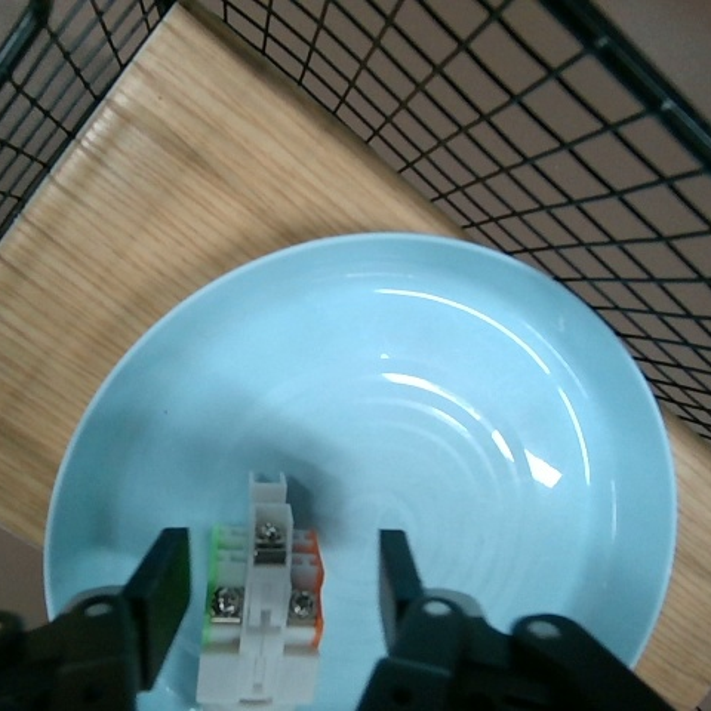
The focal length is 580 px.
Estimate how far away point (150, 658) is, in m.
0.124
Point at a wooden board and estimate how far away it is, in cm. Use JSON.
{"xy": [203, 169], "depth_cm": 15.7}
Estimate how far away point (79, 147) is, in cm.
15.1
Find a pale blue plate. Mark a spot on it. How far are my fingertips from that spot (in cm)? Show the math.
Where the fingertips would meet: at (282, 578), depth ≈ 16.4 cm
Pale blue plate: at (434, 393), depth ≈ 17.2 cm
Forward = object depth - fingertip depth = 17.2 - 16.4 = 0.8 cm
Right of the fingertips ≈ 4.5 cm
Down from the fingertips ≈ -5.3 cm
Distance = sqrt(forward^2 + right^2 + down^2) = sqrt(0.8^2 + 4.5^2 + (-5.3)^2) = 7.0 cm
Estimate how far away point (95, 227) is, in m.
0.156
